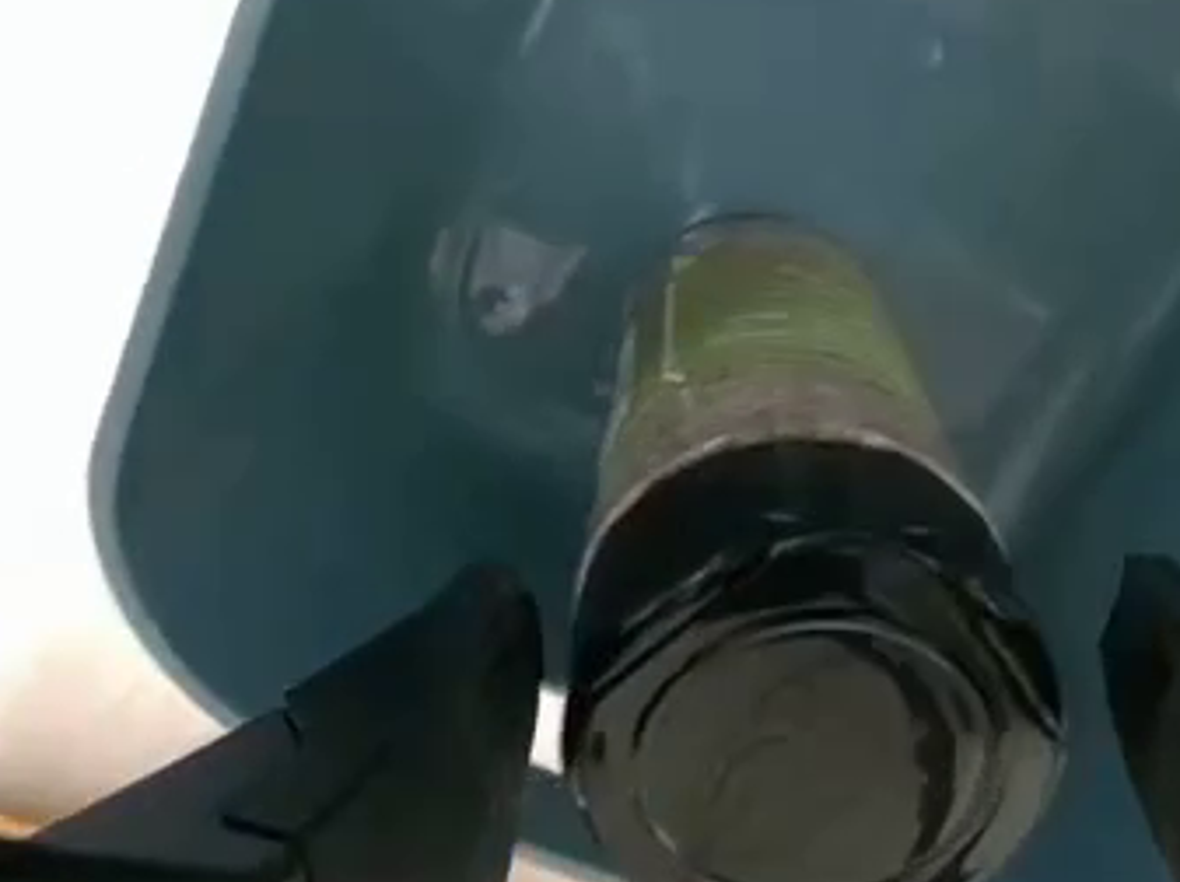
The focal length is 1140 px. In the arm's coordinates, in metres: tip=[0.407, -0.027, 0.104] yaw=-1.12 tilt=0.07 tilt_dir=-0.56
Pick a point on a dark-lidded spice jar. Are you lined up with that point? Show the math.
Dark-lidded spice jar: pixel (810, 691)
Going straight down, the gripper lands at: (818, 617)
Error right in the picture ≈ -0.003 m
Error up in the picture ≈ 0.005 m (measured parallel to the ground, though from here the point appears below the landing spot)
Picture right, in the arm's axes = (cos(yaw), sin(yaw)) = (cos(-1.12), sin(-1.12)) = (0.436, -0.900)
Picture up, in the arm's axes = (-sin(yaw), cos(yaw)) = (0.900, 0.436)
Move = error right * picture right + error up * picture up = -0.003 * (0.436, -0.900) + 0.005 * (0.900, 0.436) = (0.003, 0.005) m
Target = tip + move = (0.407, -0.027) + (0.003, 0.005) = (0.410, -0.022) m
Distance to move = sqrt(0.003^2 + 0.005^2) = 0.006 m
Lined up (within 0.02 m)? 0.006 < 0.02, so yes
